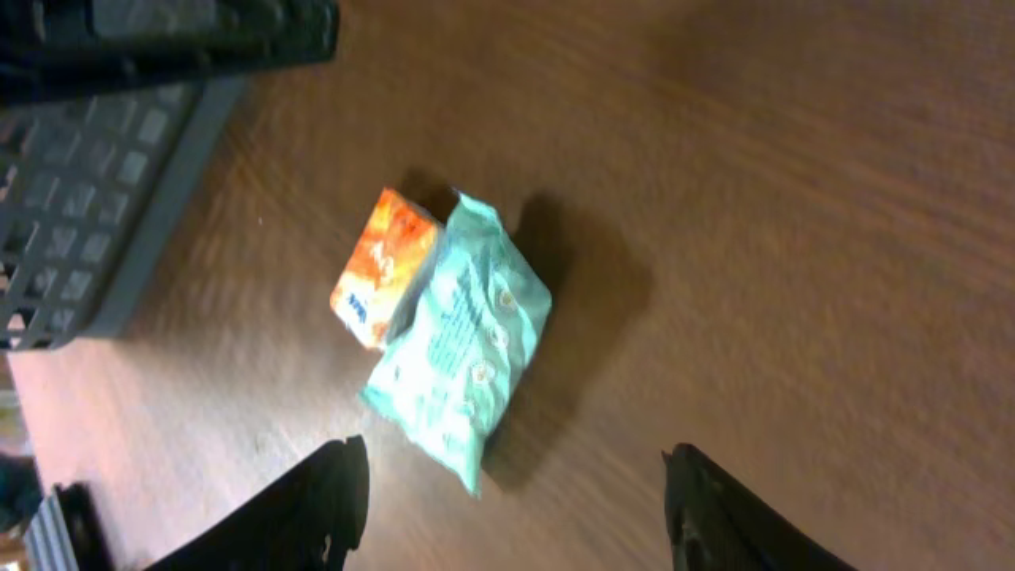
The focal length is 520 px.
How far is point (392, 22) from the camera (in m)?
0.35
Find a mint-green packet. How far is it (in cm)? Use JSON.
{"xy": [449, 370], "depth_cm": 22.3}
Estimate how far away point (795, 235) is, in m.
0.20
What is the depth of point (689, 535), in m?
0.08
